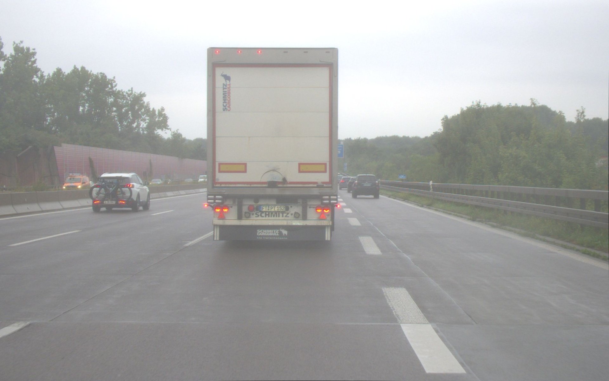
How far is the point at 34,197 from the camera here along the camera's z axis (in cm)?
4119

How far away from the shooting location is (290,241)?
2052cm

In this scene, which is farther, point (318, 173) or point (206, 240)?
point (206, 240)

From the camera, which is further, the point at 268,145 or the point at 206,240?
the point at 206,240

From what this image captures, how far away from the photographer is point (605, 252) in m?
20.1

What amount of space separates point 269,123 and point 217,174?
4.51 feet

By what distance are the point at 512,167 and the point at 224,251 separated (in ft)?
135

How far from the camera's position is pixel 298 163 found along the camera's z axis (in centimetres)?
2054

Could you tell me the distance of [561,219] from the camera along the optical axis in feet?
91.4

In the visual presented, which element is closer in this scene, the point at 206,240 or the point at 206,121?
the point at 206,121

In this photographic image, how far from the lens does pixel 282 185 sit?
20.3m

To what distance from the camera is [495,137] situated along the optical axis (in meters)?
71.9

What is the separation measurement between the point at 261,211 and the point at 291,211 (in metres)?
0.55

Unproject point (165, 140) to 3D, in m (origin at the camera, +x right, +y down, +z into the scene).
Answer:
(-2.59, -0.86, 20.47)

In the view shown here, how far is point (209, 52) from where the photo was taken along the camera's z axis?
803 inches

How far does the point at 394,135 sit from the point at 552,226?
716cm

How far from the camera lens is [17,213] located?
125ft

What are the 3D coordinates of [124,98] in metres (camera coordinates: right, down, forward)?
(-3.32, -1.63, 20.31)

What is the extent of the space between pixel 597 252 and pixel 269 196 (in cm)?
626

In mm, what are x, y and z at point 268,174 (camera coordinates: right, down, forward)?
(-640, -227, 20562)

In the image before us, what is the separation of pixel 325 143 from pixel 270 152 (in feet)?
3.48
